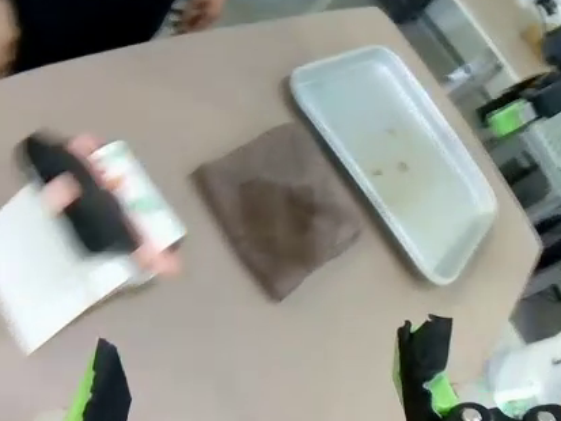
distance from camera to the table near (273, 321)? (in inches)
I'd say 19.0 inches.
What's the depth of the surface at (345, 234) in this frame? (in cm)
Estimated at 56.9 centimetres.
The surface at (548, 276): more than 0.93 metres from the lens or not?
Yep
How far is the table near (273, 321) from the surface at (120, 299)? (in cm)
roughly 15.7 centimetres
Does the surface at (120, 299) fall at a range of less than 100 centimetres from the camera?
Yep
